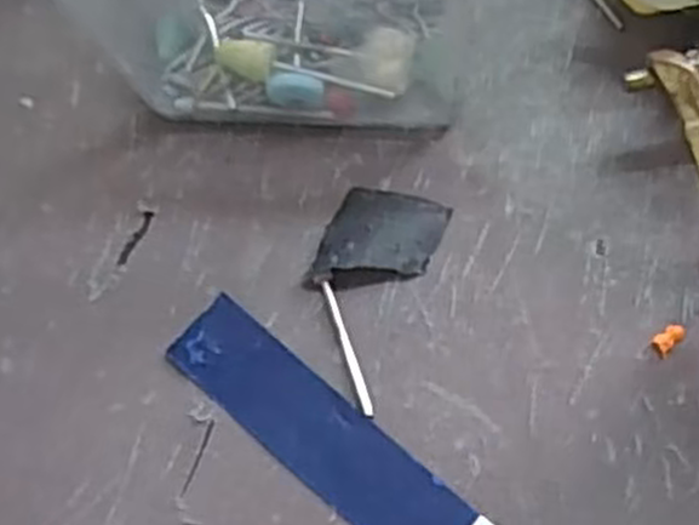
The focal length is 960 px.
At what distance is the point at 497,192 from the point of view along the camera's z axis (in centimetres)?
25.0

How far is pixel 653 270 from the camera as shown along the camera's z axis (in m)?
0.234

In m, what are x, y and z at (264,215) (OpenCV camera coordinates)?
(-0.021, -0.012, 0.258)

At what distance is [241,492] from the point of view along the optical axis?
0.227 m

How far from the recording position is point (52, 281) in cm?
25.8

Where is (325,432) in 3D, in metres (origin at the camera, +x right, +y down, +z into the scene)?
(-0.005, 0.040, 0.229)

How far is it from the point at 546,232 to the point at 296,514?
0.093 m

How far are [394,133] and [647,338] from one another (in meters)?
0.087

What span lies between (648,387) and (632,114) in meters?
0.077

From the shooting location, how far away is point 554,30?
26.9 cm

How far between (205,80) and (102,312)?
0.066 meters

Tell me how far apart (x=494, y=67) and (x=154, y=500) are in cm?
14.3

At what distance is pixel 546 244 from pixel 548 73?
52 mm

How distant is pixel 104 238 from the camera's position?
261 mm

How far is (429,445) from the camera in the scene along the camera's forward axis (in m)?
0.225

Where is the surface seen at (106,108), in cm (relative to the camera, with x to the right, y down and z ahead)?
(-6.4, -4.1, 27.8)

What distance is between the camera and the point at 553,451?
0.219 metres

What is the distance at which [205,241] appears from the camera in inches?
10.10
